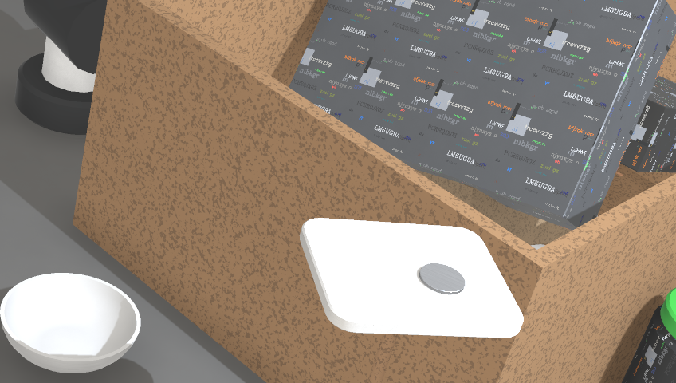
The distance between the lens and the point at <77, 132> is 1.176 meters.
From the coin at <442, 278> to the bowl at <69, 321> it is 0.373 meters.
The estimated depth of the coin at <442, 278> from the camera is 0.685 meters.
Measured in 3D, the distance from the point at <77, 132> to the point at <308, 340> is 0.377 meters.
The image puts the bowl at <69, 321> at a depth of 0.953 meters.
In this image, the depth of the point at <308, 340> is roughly 0.912 meters.
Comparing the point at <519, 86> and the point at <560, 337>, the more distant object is the point at <519, 86>.
